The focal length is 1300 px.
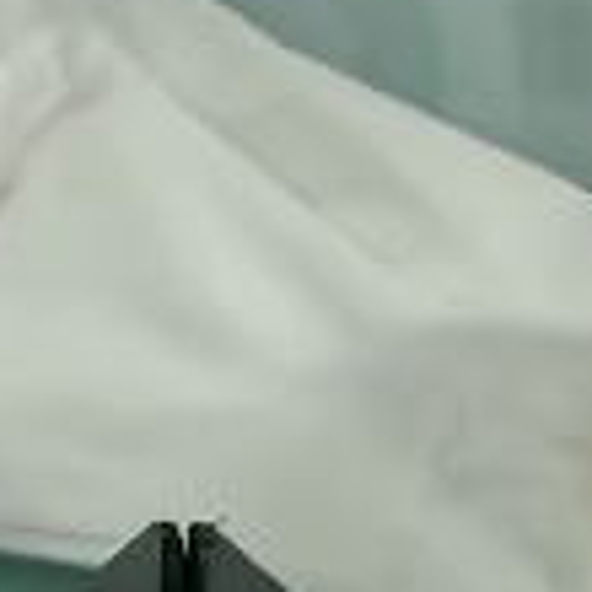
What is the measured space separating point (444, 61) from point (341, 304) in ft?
0.331

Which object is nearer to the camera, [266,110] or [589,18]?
[266,110]

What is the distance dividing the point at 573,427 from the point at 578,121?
120mm

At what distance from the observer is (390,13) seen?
1.530 ft

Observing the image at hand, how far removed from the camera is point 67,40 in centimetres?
39.2

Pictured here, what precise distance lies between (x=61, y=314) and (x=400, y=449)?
0.452ft

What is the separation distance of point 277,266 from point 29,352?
94 mm

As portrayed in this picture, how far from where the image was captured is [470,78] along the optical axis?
19.18 inches

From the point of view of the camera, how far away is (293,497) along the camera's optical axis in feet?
1.413

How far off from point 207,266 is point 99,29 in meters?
0.081

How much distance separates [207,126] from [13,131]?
0.221 feet

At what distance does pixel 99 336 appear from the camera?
1.291 ft

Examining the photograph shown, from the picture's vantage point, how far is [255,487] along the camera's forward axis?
1.385ft

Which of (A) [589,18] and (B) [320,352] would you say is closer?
(B) [320,352]

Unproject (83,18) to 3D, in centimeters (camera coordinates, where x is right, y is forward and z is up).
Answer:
(-6.5, 39.6, 8.4)

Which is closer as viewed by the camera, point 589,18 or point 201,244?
point 201,244

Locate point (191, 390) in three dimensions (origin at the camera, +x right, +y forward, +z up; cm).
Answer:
(-3.3, 41.1, -3.0)

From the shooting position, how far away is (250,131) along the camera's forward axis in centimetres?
43.0

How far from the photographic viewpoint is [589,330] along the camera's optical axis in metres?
0.516

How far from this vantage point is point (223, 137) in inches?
16.67

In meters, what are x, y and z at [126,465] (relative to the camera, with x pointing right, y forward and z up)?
(-0.052, 0.396, -0.052)
